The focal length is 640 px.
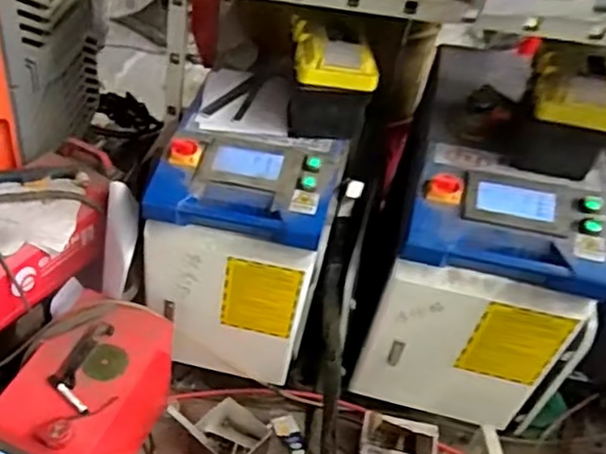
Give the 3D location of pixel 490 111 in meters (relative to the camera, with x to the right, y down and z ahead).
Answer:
(0.419, -0.252, 1.752)

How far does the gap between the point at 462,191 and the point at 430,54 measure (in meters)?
0.935

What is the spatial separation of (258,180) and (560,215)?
2.092 ft

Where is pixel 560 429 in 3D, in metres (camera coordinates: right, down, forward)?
(0.712, 0.592, 1.952)

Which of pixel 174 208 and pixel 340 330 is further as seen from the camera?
pixel 340 330

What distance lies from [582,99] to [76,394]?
1.222m

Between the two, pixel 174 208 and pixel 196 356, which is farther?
pixel 196 356

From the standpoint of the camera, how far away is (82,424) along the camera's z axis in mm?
1258

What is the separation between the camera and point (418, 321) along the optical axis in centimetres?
162.1

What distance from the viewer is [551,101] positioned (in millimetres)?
1555

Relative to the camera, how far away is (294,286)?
61.48 inches

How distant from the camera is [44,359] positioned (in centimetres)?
139.3

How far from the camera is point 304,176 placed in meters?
1.558

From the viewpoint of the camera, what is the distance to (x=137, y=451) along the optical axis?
1637mm

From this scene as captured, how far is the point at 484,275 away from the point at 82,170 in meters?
1.049

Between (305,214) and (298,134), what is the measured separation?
246mm

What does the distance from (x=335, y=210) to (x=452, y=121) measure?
353 mm

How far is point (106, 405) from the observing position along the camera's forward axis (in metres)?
1.340

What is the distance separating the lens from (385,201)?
249.5cm

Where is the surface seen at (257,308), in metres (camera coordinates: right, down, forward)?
(-0.118, 0.209, 1.615)
